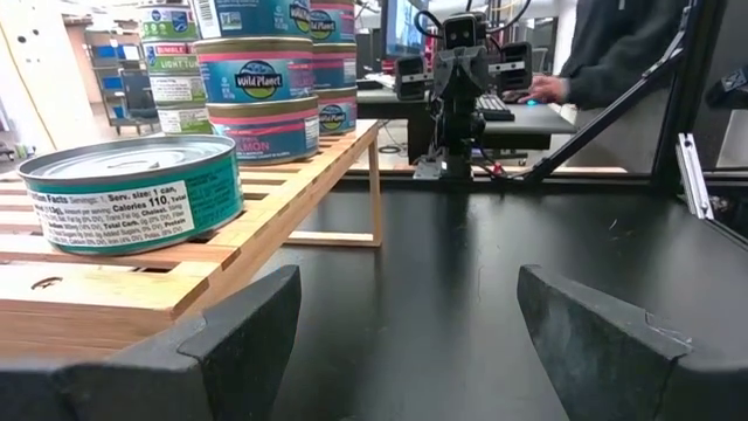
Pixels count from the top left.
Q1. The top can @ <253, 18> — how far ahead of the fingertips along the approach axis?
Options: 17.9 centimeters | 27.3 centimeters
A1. 17.9 centimeters

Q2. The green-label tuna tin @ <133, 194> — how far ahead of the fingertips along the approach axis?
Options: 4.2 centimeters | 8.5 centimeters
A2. 4.2 centimeters

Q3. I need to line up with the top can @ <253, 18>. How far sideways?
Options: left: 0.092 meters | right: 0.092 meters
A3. left: 0.092 meters

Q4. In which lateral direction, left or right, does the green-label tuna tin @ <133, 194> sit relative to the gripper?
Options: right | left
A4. left

